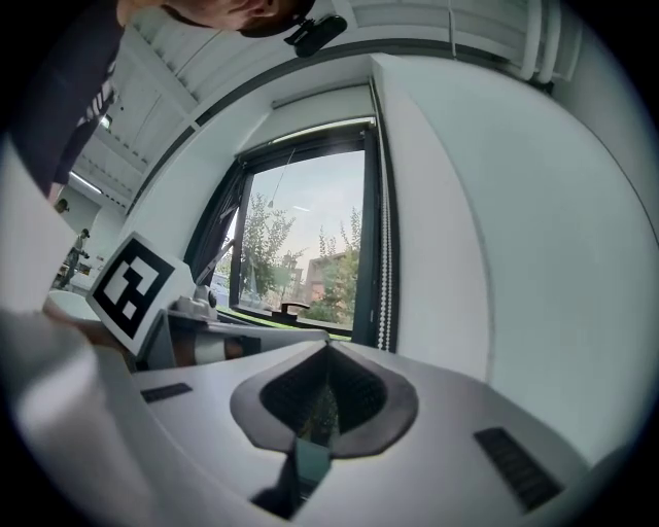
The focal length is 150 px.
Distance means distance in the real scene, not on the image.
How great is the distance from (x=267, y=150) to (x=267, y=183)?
0.168 metres

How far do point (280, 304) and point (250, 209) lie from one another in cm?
51.2

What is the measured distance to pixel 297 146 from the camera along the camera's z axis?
1.970 ft

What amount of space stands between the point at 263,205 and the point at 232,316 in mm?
546

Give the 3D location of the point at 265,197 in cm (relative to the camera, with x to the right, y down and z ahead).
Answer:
(-33.4, -34.4, 71.4)

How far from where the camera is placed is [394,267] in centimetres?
26.9

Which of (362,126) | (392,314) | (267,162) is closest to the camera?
(392,314)

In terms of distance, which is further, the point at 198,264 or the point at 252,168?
the point at 252,168

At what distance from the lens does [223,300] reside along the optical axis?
685 millimetres

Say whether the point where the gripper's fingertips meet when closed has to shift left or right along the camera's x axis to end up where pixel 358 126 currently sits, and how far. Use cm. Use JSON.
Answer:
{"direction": "right", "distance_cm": 11.9}

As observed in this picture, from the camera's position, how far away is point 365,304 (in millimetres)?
298

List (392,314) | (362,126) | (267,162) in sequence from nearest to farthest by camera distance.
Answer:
1. (392,314)
2. (362,126)
3. (267,162)

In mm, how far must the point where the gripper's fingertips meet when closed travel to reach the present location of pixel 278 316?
562

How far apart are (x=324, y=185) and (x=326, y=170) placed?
0.085 m

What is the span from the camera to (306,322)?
55.5 centimetres

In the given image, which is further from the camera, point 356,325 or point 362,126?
point 362,126

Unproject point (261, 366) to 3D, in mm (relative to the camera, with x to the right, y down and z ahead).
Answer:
(-35, 51, 65)

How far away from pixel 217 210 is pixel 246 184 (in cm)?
23.9

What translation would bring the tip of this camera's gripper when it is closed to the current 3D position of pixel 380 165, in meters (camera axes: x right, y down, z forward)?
(0.155, -0.354, 0.302)

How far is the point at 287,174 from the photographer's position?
695 millimetres

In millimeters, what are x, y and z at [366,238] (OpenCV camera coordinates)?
(80, -61, 345)

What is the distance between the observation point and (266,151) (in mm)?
639

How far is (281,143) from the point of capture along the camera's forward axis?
23.61 inches

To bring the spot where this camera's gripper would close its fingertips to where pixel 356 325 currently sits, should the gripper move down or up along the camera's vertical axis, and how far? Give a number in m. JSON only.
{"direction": "down", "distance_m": 0.067}

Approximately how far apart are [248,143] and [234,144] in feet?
0.266

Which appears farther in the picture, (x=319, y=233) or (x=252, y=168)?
(x=252, y=168)

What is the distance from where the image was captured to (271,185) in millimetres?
715
